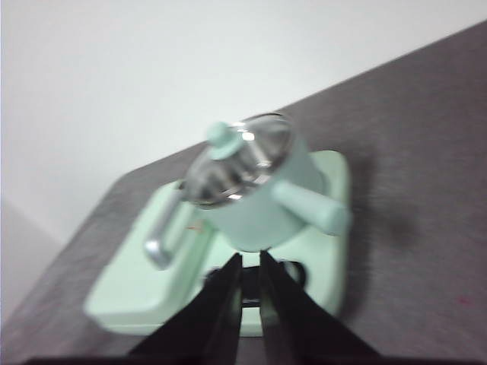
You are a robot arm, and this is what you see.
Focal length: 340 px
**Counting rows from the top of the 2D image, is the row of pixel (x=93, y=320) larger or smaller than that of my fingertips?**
Larger.

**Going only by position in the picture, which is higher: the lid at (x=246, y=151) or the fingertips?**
The lid at (x=246, y=151).

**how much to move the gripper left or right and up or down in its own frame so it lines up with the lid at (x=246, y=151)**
Left 0.4 cm and down 4.2 cm.

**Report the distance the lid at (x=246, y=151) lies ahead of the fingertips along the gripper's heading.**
28.8 cm.

